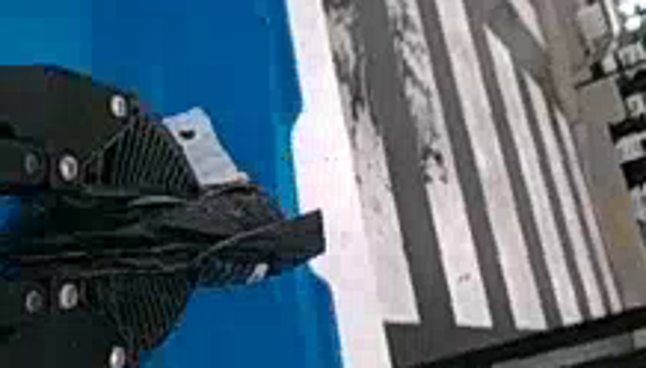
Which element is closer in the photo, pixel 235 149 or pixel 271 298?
pixel 271 298

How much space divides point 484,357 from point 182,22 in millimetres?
1293

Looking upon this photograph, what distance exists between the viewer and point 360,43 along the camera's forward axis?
2.58 m

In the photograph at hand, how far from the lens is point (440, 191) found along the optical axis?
278.2cm

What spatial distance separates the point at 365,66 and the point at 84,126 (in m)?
2.43

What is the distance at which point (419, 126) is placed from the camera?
9.274ft

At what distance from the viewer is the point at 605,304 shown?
507.4 centimetres

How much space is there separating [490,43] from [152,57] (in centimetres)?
441.8

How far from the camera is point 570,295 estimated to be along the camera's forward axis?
415.5 centimetres

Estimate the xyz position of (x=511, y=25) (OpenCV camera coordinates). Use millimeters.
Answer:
(1593, -1336, 5378)

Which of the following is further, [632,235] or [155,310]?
[632,235]

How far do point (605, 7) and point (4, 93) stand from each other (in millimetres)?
8131

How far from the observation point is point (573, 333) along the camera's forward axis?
1357 millimetres

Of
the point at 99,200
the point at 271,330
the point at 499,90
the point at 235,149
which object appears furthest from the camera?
the point at 499,90

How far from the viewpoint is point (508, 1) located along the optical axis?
564.4cm

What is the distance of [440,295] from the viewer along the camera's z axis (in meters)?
2.43

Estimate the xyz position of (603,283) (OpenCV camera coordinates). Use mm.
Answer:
(2400, 849, 5241)

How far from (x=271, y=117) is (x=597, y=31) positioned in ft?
25.84

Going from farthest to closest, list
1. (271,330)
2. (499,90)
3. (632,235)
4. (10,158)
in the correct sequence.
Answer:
(632,235)
(499,90)
(271,330)
(10,158)

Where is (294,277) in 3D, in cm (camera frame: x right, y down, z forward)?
(-1.2, 4.1, 28.4)

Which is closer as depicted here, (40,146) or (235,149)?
(40,146)

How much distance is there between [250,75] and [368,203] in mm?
1889

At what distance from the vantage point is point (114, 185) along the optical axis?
168 mm
